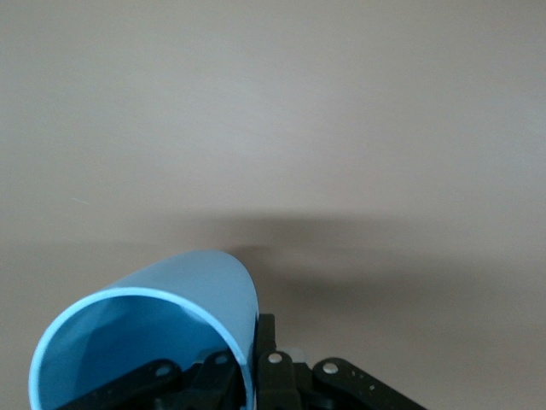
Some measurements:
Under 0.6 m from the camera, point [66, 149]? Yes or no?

yes

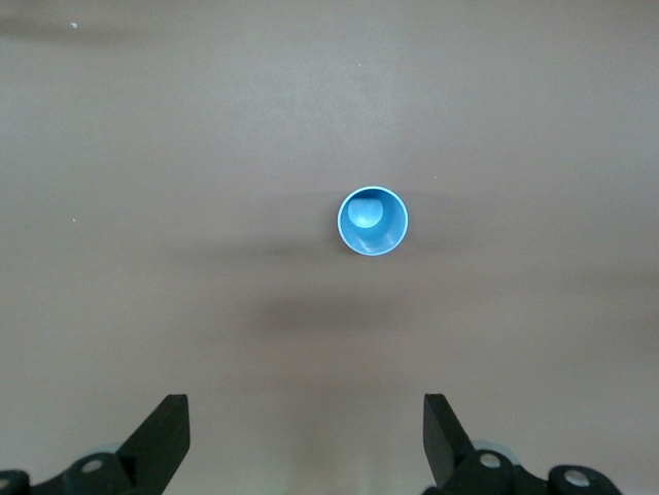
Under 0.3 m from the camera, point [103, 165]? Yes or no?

no

